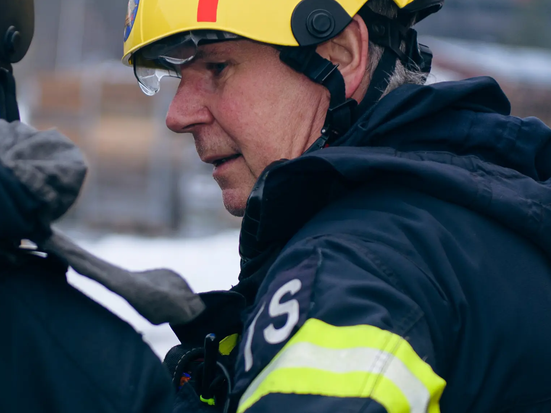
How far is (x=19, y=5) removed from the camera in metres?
2.13

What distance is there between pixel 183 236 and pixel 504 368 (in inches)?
587

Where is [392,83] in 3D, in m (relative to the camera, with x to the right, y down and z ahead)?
(0.24, -0.25, 2.64)

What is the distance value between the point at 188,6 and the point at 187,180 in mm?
25693

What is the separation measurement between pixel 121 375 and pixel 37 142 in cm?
34

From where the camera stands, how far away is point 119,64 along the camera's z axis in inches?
1890

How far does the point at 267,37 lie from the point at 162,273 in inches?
31.7

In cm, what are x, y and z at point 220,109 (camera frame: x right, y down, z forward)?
(-12, -20, 269)

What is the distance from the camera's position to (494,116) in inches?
90.7

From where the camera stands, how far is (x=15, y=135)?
5.60ft

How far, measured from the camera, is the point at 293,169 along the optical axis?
2.18 metres

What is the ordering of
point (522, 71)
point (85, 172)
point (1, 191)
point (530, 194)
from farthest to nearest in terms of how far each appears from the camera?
point (522, 71) → point (530, 194) → point (85, 172) → point (1, 191)

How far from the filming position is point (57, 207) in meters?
1.67

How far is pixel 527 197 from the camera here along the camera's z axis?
84.5 inches

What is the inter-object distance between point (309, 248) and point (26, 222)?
23.3 inches

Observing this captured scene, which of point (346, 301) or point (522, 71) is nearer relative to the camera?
point (346, 301)

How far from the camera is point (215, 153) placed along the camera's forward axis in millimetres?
2752

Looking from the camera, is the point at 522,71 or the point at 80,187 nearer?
the point at 80,187

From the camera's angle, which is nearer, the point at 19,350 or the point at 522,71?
the point at 19,350

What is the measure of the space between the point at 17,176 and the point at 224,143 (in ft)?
3.73

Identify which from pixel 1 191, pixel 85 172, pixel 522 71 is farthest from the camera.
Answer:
pixel 522 71

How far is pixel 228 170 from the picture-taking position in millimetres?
2757

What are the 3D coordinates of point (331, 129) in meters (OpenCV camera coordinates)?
(0.11, -0.15, 2.56)
